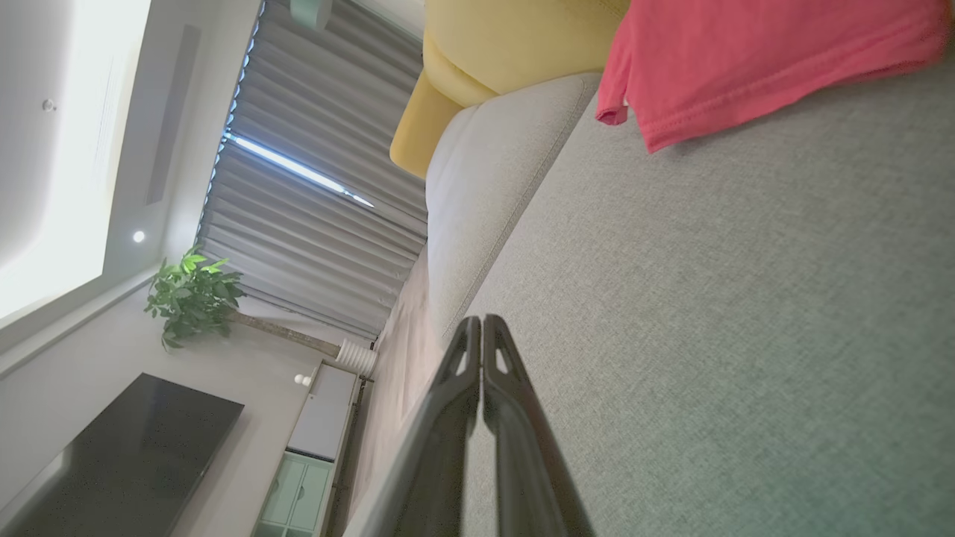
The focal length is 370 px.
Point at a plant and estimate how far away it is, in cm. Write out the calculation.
Location: (192, 297)
Endpoints: (155, 317), (240, 273)
Span in pixels = √((240 − 155)² + (317 − 273)²) = 96 px
Actual span ≈ 79.3 cm
Distance = focal length × actual span ÷ span in pixels = 370 × 79.3 ÷ 96 = 305.6 cm
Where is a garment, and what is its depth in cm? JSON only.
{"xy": [745, 60], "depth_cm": 15.5}
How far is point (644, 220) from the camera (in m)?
0.214
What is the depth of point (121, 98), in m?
2.330
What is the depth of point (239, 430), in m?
2.580
